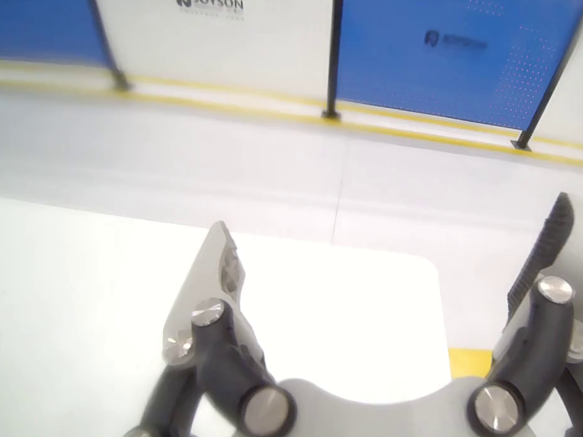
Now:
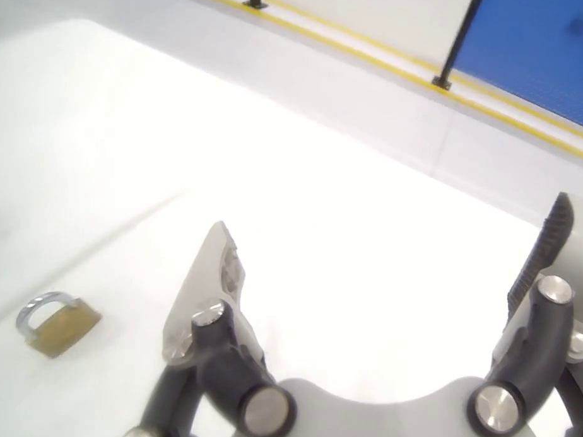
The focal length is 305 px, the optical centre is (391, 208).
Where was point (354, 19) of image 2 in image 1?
[228, 78]
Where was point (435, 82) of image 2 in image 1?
[325, 116]
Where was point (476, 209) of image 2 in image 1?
[317, 250]
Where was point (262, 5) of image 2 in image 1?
[130, 86]
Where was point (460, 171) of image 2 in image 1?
[366, 194]
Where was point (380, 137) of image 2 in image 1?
[279, 186]
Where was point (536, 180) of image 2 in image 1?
[441, 181]
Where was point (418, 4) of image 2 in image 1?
[285, 49]
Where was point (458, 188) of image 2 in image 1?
[368, 211]
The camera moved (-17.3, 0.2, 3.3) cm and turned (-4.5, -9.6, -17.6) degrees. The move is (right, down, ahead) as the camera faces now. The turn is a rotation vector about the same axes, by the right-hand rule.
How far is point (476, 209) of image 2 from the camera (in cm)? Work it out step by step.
In image 1: (317, 250)
Lens distortion: small
With the camera's turn undone = (317, 250) rotated by (4.5, 9.6, 17.6) degrees = (364, 209)
Shift in x = 364 - 476 = -112 px
Pixels from centre = 364 - 391 = -27 px
Depth = (focal length * move right - pixels from centre * move ahead) / shift = (305 * (-17.3) - (-27) * 3.3) / (-112) = (-5276.5 - (-89.1)) / (-112) = -5187.4 / (-112) = 46.3 cm
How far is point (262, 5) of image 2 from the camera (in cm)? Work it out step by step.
In image 1: (130, 86)
Lens distortion: too large to triangulate
Depth by eye ~ 205.5 cm
